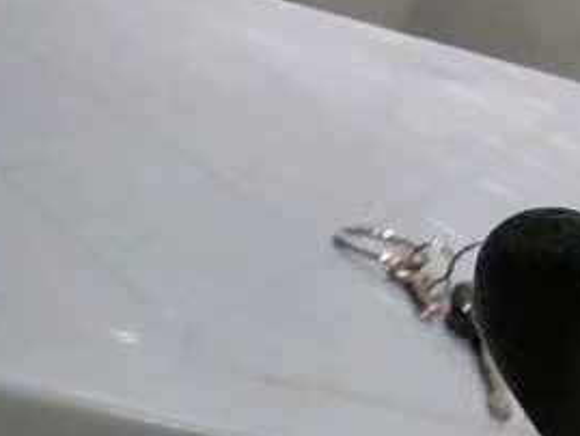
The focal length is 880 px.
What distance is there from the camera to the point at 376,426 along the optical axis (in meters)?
0.277

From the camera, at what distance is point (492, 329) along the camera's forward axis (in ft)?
0.351

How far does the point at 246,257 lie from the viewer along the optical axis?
14.14 inches

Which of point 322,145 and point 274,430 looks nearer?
point 274,430

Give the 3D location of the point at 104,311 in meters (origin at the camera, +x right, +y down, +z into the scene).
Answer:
(-0.061, 0.031, 0.286)

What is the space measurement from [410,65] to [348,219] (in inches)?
17.64

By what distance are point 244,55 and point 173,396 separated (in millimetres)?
472

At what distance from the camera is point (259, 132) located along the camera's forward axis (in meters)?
0.520

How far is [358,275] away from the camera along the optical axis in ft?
1.248

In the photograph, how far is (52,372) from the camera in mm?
241

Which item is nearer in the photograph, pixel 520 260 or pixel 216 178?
pixel 520 260

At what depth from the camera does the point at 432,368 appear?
0.330 m

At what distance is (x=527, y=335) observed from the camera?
0.100m

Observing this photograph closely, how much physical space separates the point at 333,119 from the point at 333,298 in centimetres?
26.7

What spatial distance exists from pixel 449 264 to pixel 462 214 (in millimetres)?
85

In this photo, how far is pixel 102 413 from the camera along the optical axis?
0.235 metres

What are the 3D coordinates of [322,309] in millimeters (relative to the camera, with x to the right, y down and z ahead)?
(12, 34, 341)

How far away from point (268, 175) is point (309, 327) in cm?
14.6

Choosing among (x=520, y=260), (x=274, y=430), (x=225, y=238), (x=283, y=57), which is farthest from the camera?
(x=283, y=57)

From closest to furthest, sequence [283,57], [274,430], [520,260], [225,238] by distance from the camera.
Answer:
[520,260]
[274,430]
[225,238]
[283,57]

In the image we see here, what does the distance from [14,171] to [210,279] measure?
0.323ft

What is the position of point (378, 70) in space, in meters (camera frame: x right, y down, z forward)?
(0.077, -0.132, 0.791)
